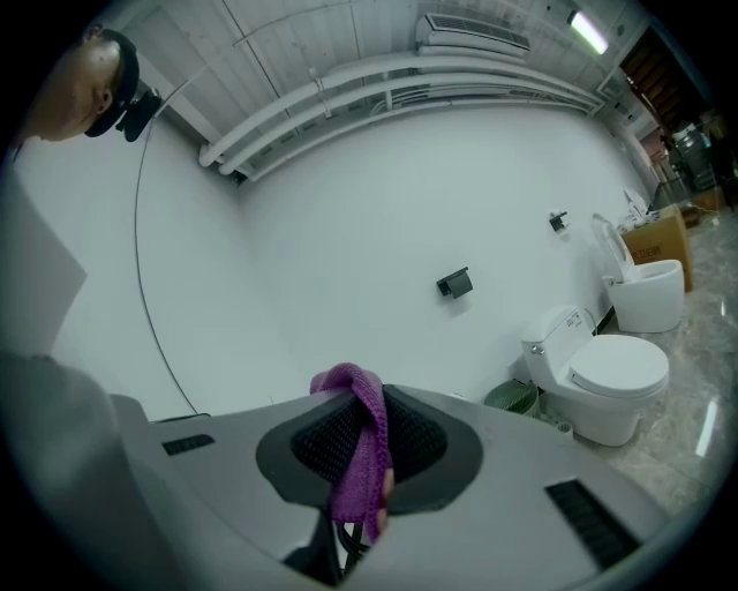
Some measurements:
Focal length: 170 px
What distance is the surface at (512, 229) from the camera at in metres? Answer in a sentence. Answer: The distance from the camera to the surface at (512, 229) comes out to 1.005 metres.
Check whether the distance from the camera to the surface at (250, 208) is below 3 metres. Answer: Yes
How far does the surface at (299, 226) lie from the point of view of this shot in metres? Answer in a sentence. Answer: The surface at (299, 226) is at a depth of 1.151 metres.
